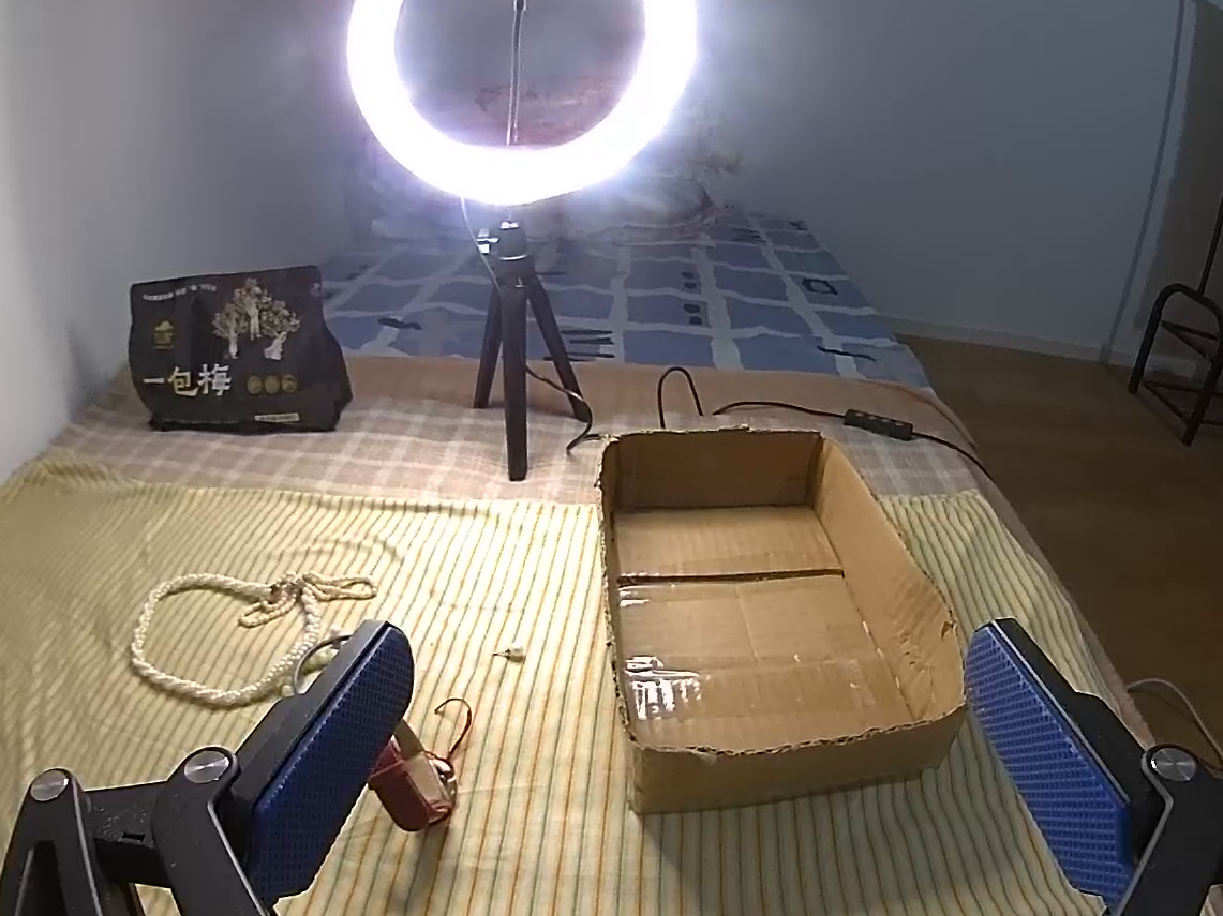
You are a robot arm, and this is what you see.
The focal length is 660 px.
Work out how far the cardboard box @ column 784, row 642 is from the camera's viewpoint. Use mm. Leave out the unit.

383

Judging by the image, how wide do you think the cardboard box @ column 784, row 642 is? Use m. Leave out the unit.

0.193

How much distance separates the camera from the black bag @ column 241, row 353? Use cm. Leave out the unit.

51.5

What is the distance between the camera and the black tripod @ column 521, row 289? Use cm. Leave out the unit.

51.4

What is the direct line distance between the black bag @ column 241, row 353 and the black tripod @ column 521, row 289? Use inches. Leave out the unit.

11.3

